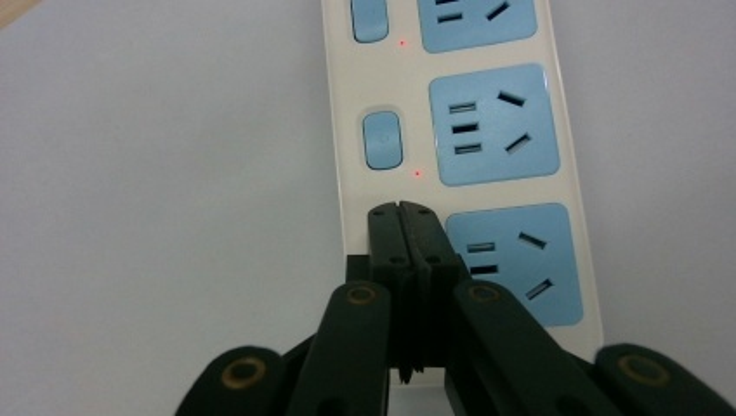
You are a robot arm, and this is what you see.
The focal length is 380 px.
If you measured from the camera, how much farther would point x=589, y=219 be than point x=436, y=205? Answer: ~2.0 centimetres
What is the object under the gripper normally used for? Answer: Plugging in electrical devices
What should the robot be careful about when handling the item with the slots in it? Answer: Keep metal and liquids out of the slots
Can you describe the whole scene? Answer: A cream power strip with blue sockets and blue switches lies on a plain, pale surface. Small red lights glow beside the switches, and a black gripper with its fingers together reaches in from the bottom of the view.
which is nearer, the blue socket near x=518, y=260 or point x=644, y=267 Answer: the blue socket near x=518, y=260
